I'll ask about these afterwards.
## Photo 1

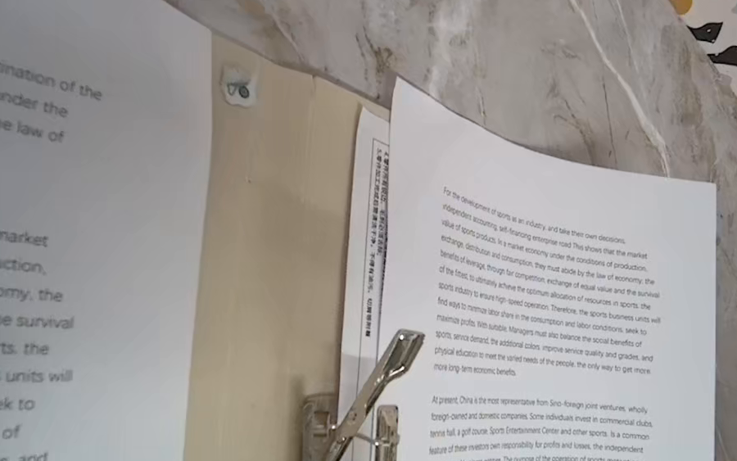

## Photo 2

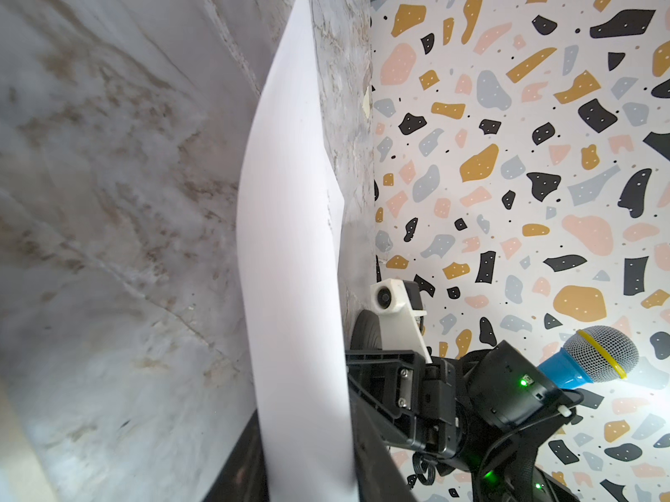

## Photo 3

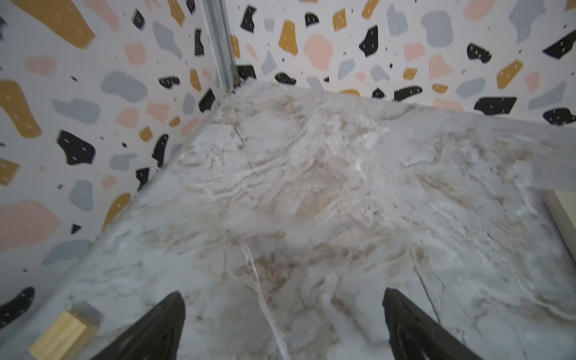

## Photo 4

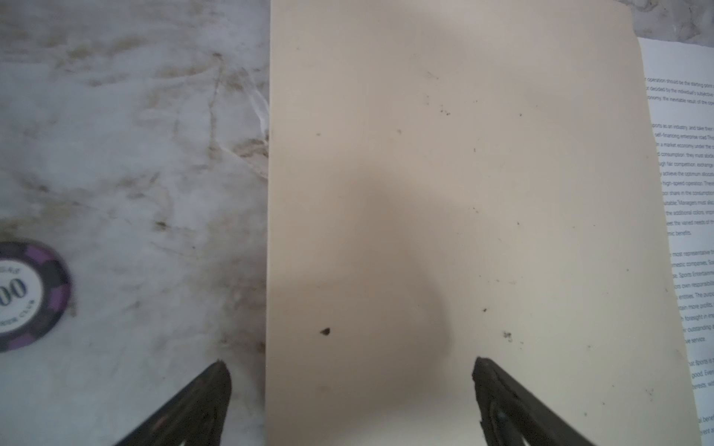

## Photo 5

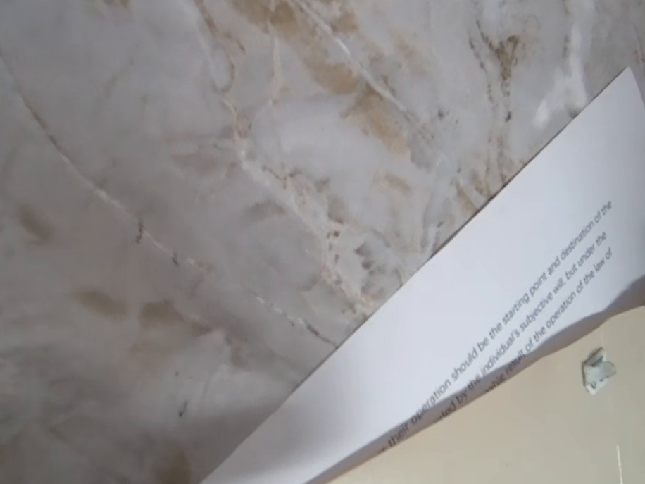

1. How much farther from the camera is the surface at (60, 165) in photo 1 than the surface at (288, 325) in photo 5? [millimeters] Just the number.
40
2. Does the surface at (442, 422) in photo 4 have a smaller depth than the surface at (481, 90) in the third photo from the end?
Yes.
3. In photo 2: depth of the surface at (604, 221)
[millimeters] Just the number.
448
